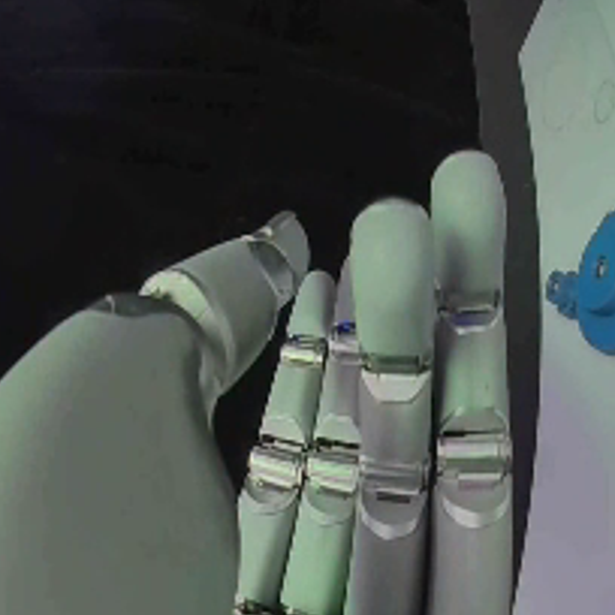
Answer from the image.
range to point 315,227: 69 cm
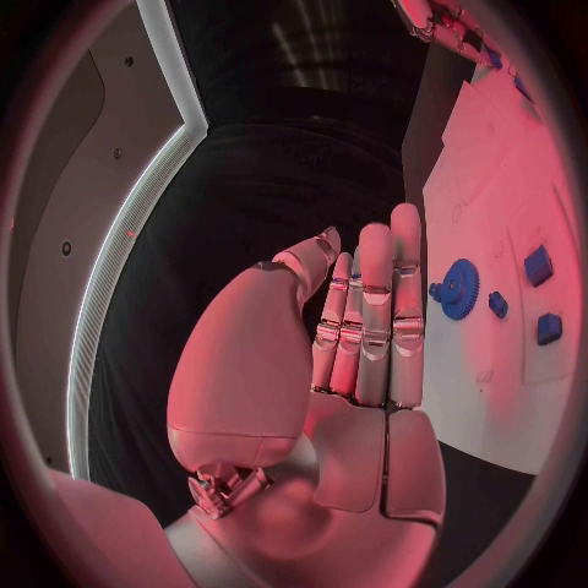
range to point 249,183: 76 cm
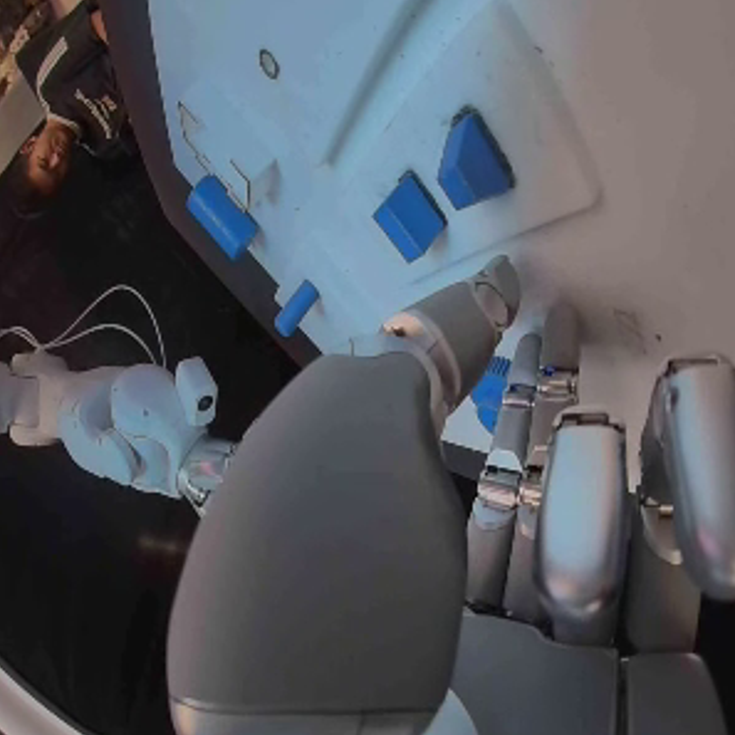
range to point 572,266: 11 cm
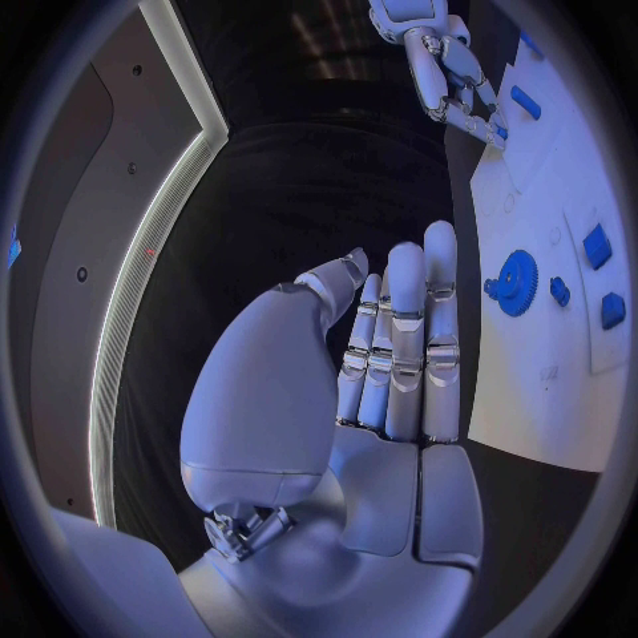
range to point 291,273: 66 cm
